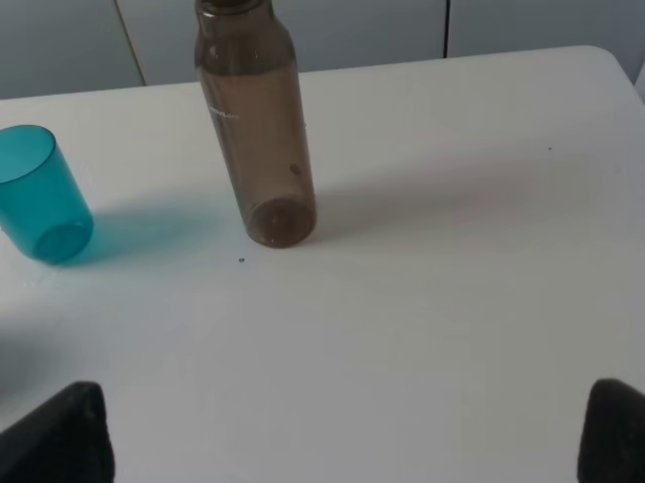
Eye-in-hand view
**how far away is the teal cup @ (39, 196) from the bottle @ (256, 131)
I need it in centimeters.**
Around 17.8 cm.

**Estimate the distance from the camera to the bottle @ (256, 131). I need it in centimeters.**
Its depth is about 40.0 cm.

**Does the gap between the lens and the spot at (67, 270) exceed 100 cm? Yes or no?**
no

**Would you say the teal cup @ (39, 196) is behind the spot at (599, 57), depth-wise, from the camera's view? Yes or no?**
no

**the spot at (616, 136) further from lens than the spot at (330, 269)
Yes or no?**
yes

**How far from the camera would you say the spot at (158, 142) is (centimeters)?**
Roughly 58.3 cm.

